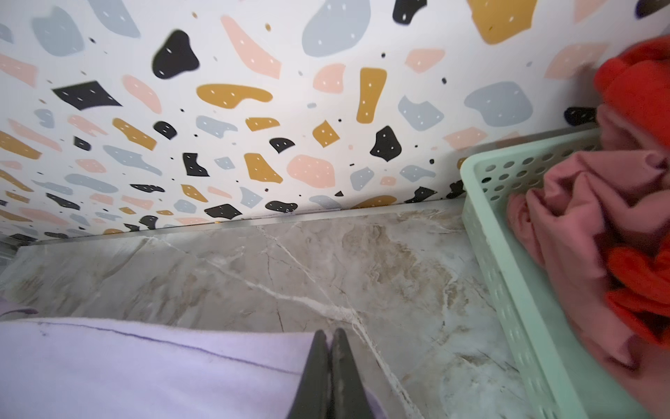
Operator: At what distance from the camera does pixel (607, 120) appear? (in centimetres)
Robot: It's 15.6 cm away.
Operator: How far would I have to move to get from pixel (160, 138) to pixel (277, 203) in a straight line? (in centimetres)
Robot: Somewhere around 15.2 cm.
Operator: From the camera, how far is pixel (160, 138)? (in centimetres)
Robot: 25.5 cm or so.
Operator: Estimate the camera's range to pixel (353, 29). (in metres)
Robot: Looks like 0.163 m.
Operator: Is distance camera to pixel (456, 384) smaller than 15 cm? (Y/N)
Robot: N.
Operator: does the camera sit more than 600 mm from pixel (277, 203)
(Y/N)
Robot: N.
